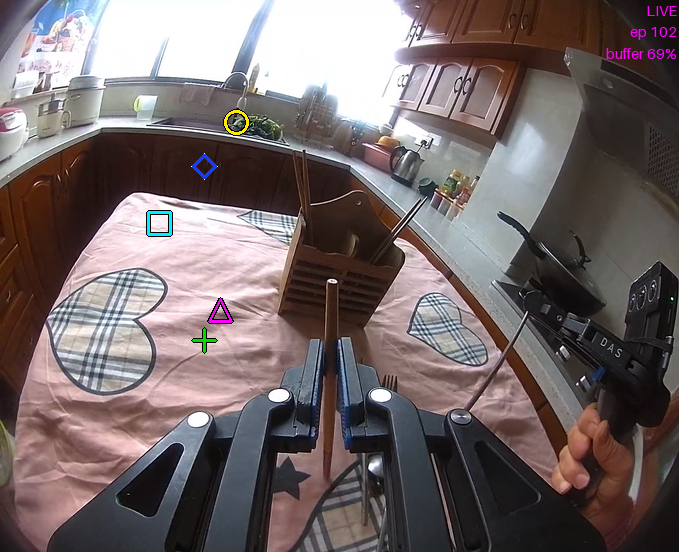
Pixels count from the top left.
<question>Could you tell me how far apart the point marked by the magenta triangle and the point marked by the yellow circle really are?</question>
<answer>Close to 55.1 in.</answer>
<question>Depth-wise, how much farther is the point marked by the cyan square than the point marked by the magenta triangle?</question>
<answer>4.1 in more distance.</answer>
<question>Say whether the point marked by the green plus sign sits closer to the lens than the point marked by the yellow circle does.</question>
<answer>Yes.</answer>
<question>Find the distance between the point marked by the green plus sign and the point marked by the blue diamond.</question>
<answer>Best guess: 46.1 in.</answer>
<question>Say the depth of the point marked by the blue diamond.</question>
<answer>Depth: 44.8 in.</answer>
